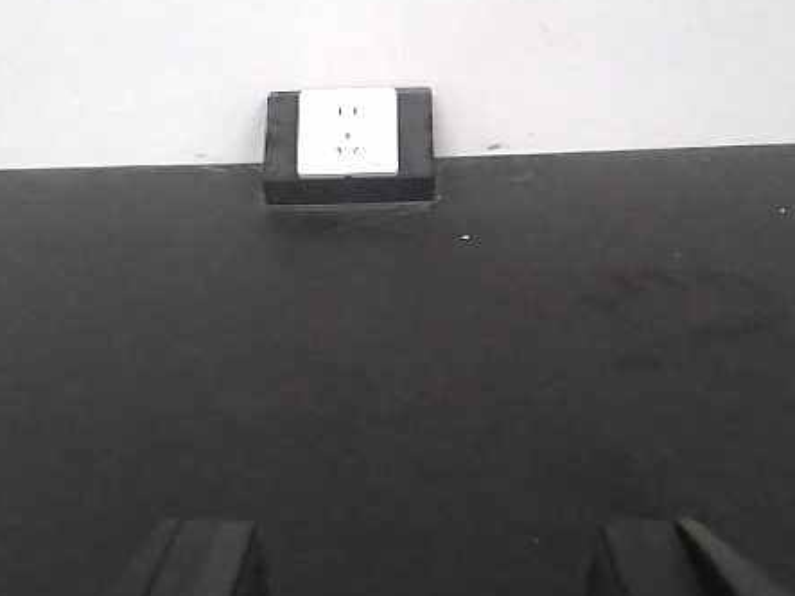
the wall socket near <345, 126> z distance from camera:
75.7 centimeters
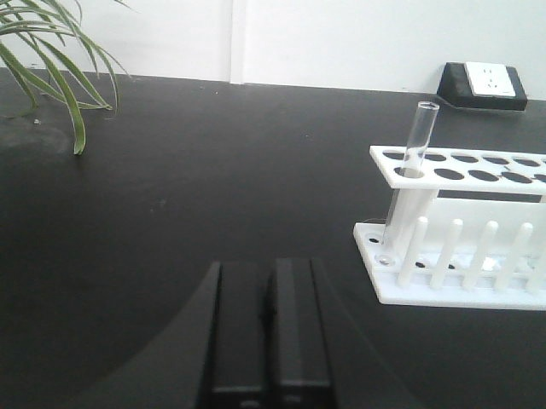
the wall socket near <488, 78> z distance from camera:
84.8 centimeters
